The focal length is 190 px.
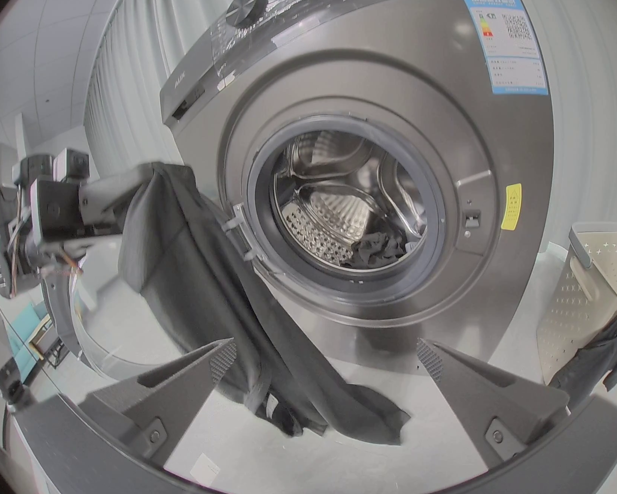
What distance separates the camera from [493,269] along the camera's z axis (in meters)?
0.19

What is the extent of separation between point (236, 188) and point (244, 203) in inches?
1.23

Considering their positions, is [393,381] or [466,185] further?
[393,381]

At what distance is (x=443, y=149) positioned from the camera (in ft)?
0.54

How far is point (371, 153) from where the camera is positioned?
0.45 metres

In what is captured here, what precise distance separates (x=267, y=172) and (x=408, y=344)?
1.436 ft

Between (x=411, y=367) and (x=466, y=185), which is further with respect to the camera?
(x=411, y=367)

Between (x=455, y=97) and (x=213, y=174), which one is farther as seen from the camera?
(x=213, y=174)

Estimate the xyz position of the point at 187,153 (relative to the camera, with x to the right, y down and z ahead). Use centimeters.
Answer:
(-25.5, -19.3, 34.8)

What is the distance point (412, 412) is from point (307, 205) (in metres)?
0.69

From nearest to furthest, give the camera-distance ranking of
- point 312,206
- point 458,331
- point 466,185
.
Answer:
point 466,185 → point 458,331 → point 312,206

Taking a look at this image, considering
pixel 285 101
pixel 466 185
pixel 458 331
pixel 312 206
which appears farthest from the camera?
pixel 312 206

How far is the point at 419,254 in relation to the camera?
0.27 metres

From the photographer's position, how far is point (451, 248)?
0.711 feet

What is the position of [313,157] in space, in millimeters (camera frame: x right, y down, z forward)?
(14, -273, 562)

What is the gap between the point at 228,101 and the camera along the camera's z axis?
237mm

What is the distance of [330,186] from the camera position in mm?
577

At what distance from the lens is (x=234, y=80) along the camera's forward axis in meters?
0.21

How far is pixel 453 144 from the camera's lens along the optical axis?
0.15 metres

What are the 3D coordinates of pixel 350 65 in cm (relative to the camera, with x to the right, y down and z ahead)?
(4.1, -19.3, 15.5)

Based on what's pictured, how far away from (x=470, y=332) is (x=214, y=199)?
1.853 ft

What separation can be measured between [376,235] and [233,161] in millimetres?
415

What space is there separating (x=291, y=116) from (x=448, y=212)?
0.764 ft
